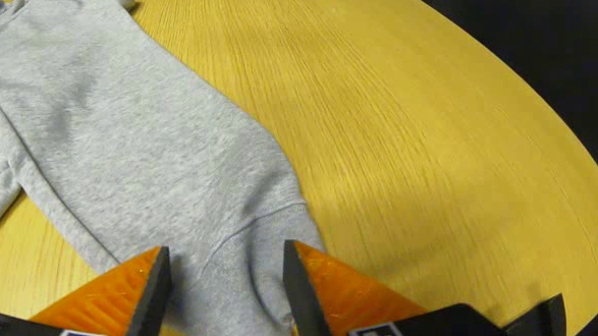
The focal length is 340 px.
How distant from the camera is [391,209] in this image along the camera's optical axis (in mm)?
191

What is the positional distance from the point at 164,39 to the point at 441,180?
0.978 feet

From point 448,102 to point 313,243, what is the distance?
19.2cm

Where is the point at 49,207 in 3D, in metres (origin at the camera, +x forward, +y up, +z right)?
(0.150, -0.034, -0.142)

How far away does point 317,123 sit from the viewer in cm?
23.0

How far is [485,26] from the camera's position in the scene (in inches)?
24.20

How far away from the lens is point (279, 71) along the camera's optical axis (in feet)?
0.878

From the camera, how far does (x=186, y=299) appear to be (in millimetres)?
140

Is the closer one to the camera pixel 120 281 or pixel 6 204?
pixel 120 281

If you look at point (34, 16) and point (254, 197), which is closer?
point (254, 197)

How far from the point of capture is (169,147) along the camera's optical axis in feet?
0.646

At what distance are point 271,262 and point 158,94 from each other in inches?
6.47

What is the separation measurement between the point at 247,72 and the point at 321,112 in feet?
0.257

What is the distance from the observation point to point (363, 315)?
97 millimetres

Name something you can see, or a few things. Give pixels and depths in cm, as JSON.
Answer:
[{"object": "long sleeve", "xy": [142, 145], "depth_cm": 19.5}]

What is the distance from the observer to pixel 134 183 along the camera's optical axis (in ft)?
0.577

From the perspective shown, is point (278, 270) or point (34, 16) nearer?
point (278, 270)

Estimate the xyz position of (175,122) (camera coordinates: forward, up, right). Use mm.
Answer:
(210, 34, -84)
